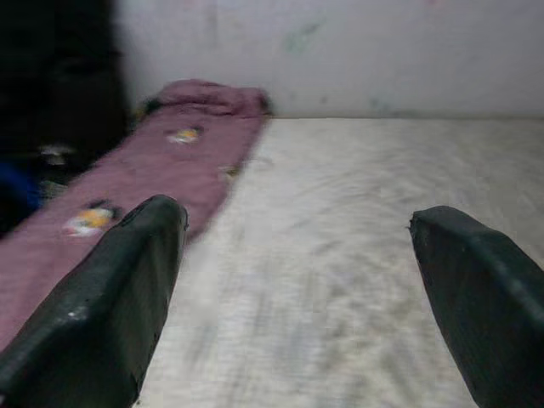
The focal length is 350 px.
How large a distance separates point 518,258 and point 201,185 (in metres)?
0.84

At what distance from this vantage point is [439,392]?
447 millimetres

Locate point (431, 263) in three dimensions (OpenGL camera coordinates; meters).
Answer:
(0.042, -0.017, -0.092)

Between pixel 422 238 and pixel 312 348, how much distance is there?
1.523 feet

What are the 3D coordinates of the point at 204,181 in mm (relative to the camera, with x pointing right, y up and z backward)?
(-176, 49, -898)

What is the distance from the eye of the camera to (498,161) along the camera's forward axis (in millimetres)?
961

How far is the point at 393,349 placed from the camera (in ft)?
1.64

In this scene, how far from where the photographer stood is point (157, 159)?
3.372ft

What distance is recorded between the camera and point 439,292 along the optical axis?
8.8 cm

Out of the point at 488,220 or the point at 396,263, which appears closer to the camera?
the point at 396,263

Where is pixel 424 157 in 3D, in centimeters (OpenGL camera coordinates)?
(44.1, 12.3, -99.9)

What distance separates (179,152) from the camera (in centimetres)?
106.3

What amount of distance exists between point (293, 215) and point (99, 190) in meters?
0.52

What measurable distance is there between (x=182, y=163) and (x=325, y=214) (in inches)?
17.98

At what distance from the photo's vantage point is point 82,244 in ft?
2.38

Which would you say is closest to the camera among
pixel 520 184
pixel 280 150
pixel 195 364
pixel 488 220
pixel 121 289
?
pixel 121 289

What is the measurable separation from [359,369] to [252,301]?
202 millimetres

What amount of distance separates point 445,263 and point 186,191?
2.685 feet

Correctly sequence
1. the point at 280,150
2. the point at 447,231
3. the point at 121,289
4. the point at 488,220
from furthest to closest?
the point at 280,150 → the point at 488,220 → the point at 447,231 → the point at 121,289

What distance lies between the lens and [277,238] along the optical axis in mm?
733

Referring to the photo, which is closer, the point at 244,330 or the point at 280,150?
the point at 244,330

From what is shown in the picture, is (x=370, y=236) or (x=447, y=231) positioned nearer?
(x=447, y=231)

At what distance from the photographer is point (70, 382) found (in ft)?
0.17
